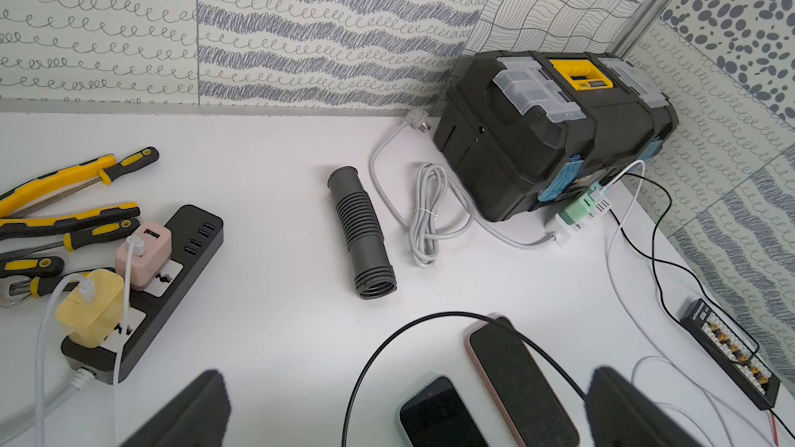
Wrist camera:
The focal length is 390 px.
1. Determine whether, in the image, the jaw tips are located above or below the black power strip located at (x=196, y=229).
below
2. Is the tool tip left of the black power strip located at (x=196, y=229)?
no
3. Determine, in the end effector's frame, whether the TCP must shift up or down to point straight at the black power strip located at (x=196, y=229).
down
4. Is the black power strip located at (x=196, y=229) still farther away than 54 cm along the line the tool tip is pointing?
no
